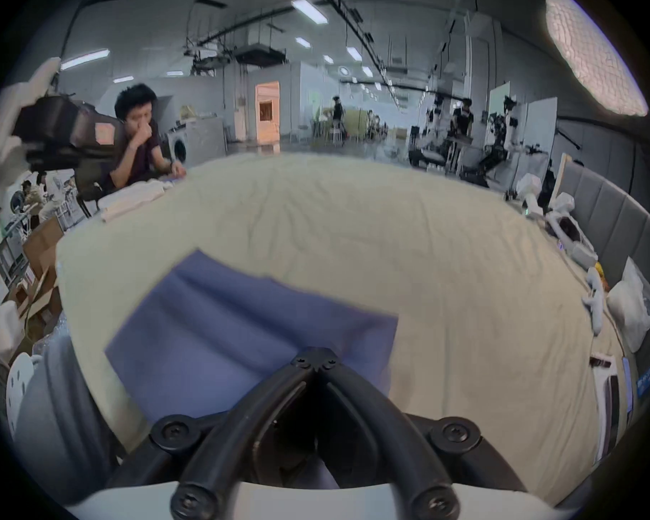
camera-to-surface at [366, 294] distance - 8.6 inches
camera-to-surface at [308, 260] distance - 10.3 inches
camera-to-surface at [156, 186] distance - 20.3 inches
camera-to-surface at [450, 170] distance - 121.8 inches
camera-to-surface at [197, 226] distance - 13.1 inches
